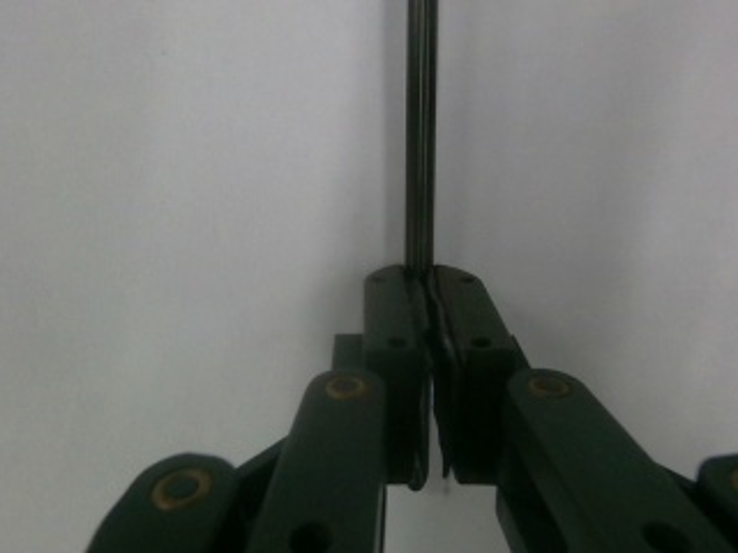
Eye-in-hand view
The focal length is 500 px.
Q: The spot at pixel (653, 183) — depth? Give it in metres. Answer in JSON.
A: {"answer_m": 0.11}
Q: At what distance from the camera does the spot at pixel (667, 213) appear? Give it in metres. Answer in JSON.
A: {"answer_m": 0.11}
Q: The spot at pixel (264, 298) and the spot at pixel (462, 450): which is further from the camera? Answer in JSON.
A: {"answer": "spot at pixel (264, 298)"}
